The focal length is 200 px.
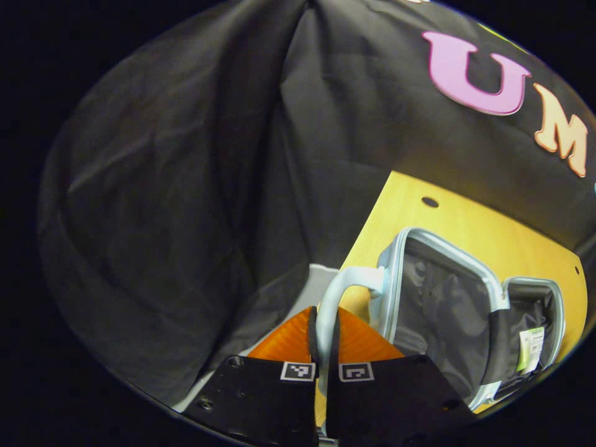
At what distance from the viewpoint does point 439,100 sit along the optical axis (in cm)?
33.8

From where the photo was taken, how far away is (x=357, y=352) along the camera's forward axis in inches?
2.91

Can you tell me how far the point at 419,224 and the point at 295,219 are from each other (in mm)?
520

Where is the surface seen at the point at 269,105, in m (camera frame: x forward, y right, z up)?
(0.502, -0.101, 0.405)

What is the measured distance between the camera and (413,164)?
0.54m

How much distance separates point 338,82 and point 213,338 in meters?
1.07

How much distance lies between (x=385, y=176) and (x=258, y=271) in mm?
636

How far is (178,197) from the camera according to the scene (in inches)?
14.83

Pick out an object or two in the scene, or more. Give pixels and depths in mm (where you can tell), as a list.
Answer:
- pale blue handle (333,297)
- wooden table (477,224): 391 mm
- suitcase (446,297): 216 mm
- black cloth wall (191,185): 397 mm
- white label (531,349)

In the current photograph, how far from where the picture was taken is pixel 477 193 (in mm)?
441

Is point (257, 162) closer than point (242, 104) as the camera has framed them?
No

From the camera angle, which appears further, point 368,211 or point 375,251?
point 368,211

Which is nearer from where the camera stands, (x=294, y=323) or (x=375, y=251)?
(x=294, y=323)

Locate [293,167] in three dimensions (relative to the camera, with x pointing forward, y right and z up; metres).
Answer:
(0.712, -0.019, 0.236)

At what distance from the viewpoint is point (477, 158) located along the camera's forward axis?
37.5cm

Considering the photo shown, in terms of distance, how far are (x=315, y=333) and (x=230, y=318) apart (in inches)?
26.94

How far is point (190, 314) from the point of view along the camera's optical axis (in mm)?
472

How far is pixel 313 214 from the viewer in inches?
33.90
